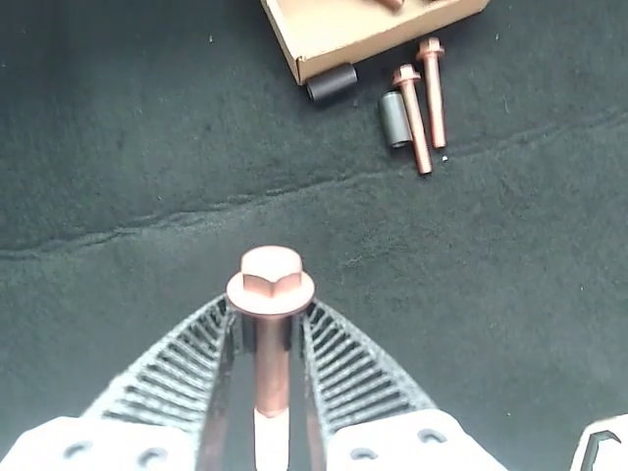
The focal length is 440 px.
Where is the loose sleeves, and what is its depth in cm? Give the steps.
Location: (394, 117)
Opposite edges: (388, 91), (399, 146)
Apparent span = √((399 - 388)² + (146 - 91)²) = 56 px
Physical span ≈ 3.9 cm
Distance = focal length × physical span / apparent span = 440 × 3.9 / 56 = 30.6 cm
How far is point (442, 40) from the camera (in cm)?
32.6
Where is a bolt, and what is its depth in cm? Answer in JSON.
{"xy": [270, 281], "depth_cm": 11.2}
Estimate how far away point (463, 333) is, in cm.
30.4
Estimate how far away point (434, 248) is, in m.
0.31
